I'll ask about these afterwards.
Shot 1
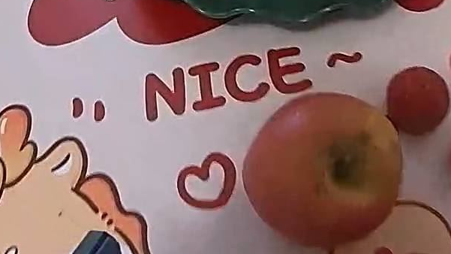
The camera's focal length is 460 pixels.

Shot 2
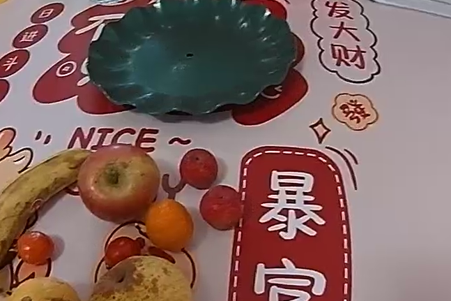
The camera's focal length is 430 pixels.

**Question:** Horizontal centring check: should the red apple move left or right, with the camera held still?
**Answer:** right

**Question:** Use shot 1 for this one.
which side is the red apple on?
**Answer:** right

